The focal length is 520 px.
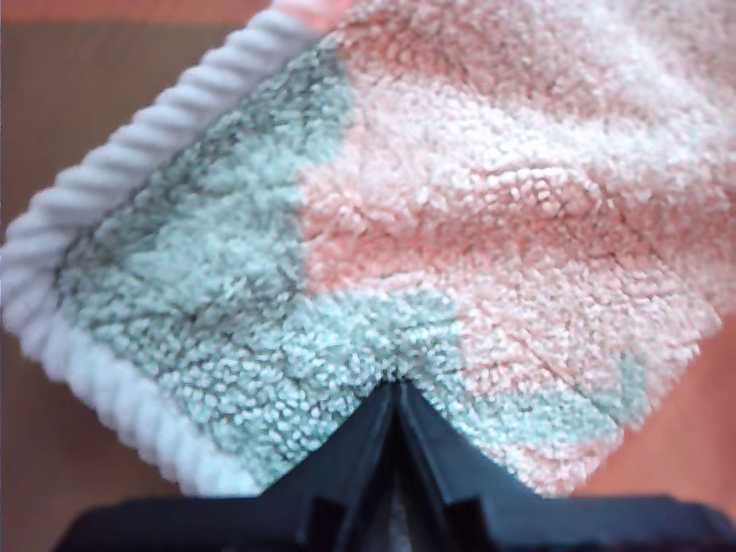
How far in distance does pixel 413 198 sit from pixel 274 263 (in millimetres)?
37

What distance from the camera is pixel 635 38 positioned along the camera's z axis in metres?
0.142

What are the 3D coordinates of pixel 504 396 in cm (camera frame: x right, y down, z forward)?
(3.1, 2.8, 12.7)

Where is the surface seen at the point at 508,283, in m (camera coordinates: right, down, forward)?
(0.034, 0.000, 0.132)

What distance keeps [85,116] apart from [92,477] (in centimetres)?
8.1

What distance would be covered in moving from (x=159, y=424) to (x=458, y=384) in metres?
0.068

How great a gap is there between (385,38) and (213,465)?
10.8cm

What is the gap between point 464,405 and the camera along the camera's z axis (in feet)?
0.410

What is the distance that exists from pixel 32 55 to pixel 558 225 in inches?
5.06

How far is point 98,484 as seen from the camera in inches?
4.70

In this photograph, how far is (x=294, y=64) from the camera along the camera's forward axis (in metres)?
0.124

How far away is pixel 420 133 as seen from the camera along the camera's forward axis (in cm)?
13.1

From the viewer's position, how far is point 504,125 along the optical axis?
0.135m

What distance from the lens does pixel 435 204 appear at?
0.127m

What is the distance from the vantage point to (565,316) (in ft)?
0.435

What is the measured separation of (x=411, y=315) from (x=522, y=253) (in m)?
0.034

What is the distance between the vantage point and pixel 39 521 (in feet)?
0.385

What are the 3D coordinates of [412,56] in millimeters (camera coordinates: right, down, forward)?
(9, -57, 132)
